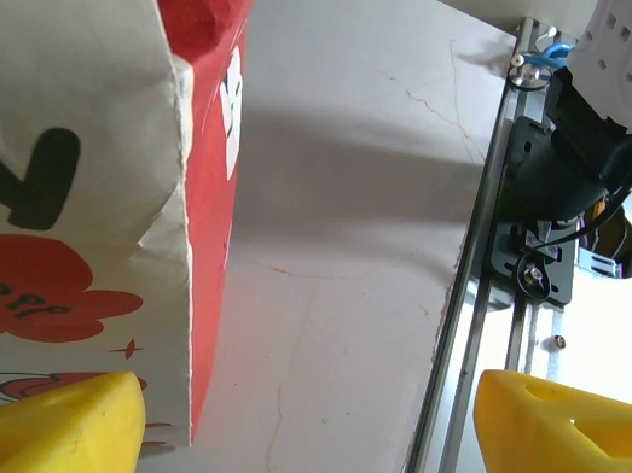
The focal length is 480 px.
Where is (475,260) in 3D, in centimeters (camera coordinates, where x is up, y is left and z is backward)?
(-1.8, -12.5, -37.7)

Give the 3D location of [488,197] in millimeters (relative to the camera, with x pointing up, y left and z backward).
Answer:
(34, -150, -416)

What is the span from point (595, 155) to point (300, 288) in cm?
21.7

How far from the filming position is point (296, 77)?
17.11 inches

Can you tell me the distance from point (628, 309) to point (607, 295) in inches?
0.79

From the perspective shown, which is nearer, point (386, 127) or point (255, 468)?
point (255, 468)

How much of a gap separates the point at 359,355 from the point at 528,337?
134mm

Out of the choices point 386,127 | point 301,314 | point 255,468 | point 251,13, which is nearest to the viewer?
point 255,468

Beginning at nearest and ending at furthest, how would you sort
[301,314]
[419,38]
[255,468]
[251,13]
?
[255,468] < [301,314] < [251,13] < [419,38]

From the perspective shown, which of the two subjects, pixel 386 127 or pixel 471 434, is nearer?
pixel 471 434

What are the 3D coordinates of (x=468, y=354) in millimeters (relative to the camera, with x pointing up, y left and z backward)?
(-81, -105, -334)

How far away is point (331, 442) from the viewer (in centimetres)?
28.1

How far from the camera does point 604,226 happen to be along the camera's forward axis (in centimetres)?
43.4

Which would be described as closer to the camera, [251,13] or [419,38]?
[251,13]

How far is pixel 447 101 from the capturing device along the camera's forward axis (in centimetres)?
47.1

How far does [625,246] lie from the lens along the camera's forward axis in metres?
0.425

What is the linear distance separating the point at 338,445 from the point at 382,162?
8.96 inches

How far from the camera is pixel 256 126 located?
0.391 meters

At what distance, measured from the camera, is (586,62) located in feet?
0.962

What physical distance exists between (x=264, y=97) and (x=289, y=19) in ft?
0.399

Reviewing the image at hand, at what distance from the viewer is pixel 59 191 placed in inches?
2.76

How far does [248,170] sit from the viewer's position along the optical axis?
14.39 inches

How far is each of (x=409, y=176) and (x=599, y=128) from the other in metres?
0.144
